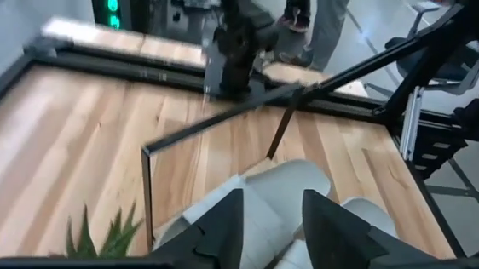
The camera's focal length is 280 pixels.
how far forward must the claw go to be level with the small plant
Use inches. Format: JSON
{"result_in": 6.5}
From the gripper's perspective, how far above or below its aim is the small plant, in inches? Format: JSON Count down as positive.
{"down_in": 6.2}
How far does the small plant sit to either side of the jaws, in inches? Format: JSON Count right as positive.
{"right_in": -6.8}
